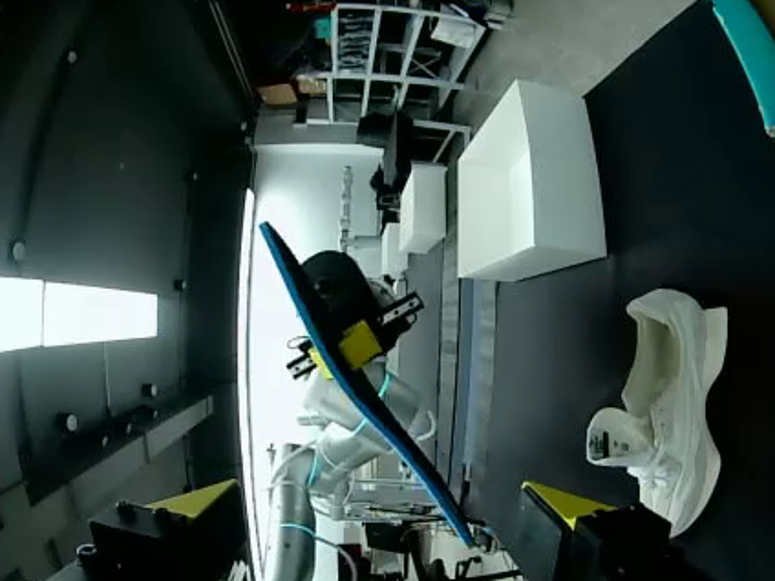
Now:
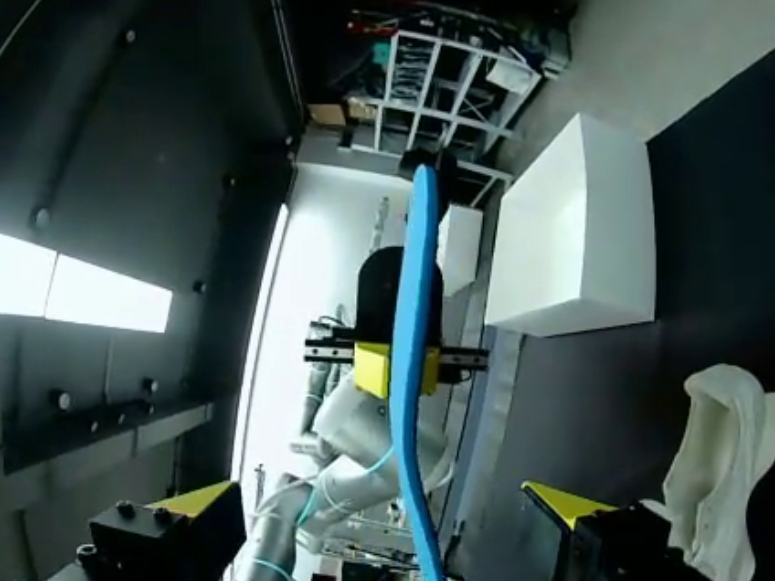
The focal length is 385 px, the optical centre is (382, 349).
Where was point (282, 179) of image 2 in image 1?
[243, 165]
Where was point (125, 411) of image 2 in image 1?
[131, 421]
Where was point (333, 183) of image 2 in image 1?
[294, 160]
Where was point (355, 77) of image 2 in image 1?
[300, 55]
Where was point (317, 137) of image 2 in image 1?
[271, 118]
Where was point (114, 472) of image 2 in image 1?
[130, 482]
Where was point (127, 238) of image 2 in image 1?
[102, 252]
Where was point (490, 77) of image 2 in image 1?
[435, 35]
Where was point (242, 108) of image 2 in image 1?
[192, 104]
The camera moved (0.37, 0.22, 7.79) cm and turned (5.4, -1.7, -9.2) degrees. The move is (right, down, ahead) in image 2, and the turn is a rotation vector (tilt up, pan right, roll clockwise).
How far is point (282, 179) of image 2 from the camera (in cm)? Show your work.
Match in image 1: (243, 165)
Lens distortion: too large to triangulate
Estimated depth ≈ 481.0 cm
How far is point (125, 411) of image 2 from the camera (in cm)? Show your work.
Match in image 1: (131, 421)
Lens distortion: too large to triangulate
Estimated depth ≈ 298.7 cm
